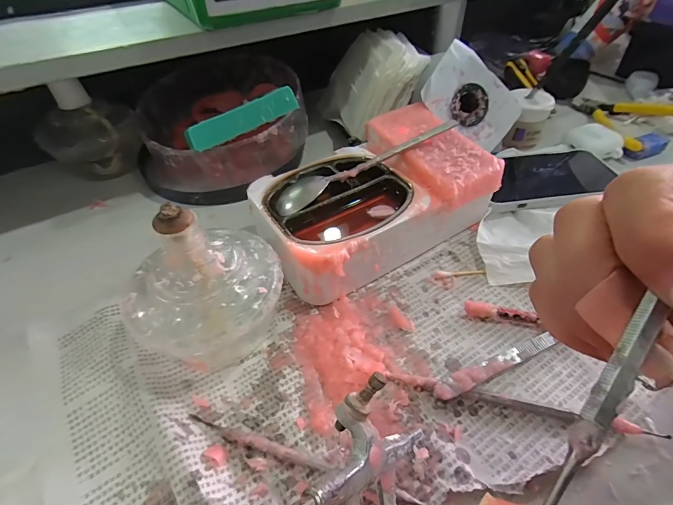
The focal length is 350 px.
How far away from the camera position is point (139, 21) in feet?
1.06

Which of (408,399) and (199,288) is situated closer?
(199,288)

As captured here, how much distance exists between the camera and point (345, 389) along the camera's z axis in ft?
0.71

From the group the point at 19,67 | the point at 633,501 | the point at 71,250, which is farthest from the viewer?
the point at 71,250

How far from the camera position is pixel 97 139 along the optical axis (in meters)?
0.37

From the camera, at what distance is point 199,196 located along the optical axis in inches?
13.58

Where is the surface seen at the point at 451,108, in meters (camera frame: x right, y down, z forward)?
(0.114, -0.143, 0.345)

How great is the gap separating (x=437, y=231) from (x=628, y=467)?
0.601 feet

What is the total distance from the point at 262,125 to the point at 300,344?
0.706 feet

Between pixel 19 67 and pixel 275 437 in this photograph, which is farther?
pixel 19 67

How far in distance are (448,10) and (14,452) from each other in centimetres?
62.9

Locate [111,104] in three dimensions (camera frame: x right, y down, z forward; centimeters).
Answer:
(-24.4, -16.0, 37.7)

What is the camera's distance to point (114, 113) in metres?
0.38

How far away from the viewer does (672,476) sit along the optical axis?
0.19 m

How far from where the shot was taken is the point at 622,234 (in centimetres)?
9.7

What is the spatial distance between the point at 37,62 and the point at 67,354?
0.22 metres

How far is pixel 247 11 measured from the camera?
11.46 inches

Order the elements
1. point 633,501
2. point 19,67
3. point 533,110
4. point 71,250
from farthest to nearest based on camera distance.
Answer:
point 533,110, point 71,250, point 19,67, point 633,501

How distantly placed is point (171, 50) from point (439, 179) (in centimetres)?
24.8

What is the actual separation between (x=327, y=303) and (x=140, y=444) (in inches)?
5.57

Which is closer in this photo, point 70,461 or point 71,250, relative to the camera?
point 70,461

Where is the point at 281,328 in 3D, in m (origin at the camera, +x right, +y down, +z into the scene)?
(-0.039, 0.054, 0.248)

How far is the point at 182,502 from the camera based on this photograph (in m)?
0.17
